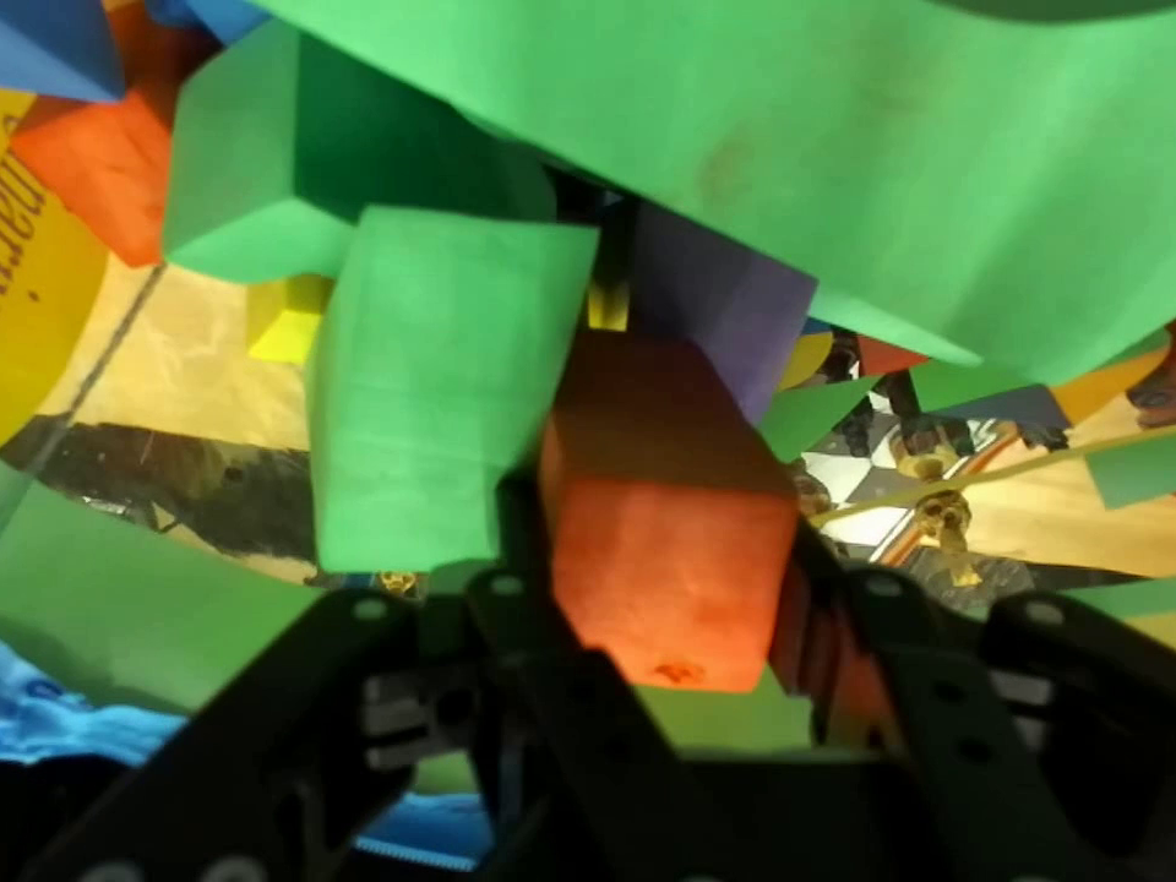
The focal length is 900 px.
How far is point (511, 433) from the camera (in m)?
0.15
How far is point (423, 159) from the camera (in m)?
0.15
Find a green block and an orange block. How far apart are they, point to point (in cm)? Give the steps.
Green block: pixel (447, 328), depth ~ 14.3 cm
Orange block: pixel (670, 510), depth ~ 14.0 cm
Gap in the image plane ~ 4.5 cm
Depth gap = 14.3 - 14.0 = 0.3 cm
Straight-line distance = sqrt(gap in the image plane**2 + depth gap**2) = sqrt(4.5**2 + 0.3**2) = 4.5 cm
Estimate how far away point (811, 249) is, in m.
0.12
